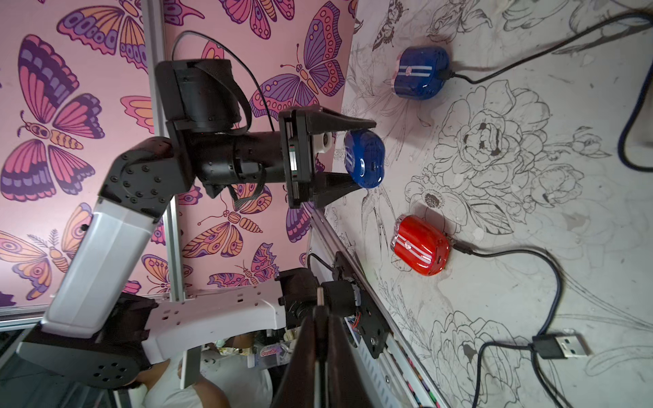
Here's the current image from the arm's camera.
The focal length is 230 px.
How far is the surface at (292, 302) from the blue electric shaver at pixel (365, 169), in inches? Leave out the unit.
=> 10
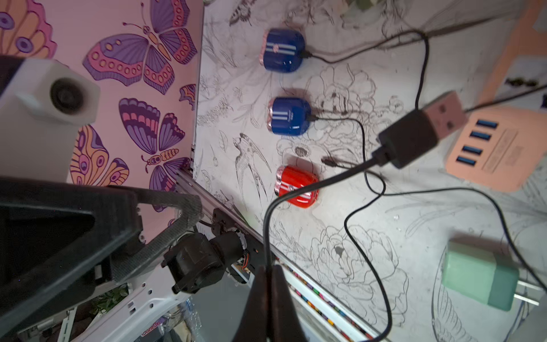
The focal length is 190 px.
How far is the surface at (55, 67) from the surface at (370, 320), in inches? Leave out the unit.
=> 16
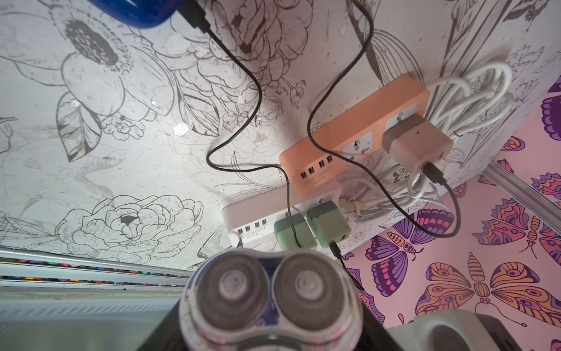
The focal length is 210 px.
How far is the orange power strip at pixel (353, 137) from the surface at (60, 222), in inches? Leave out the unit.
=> 11
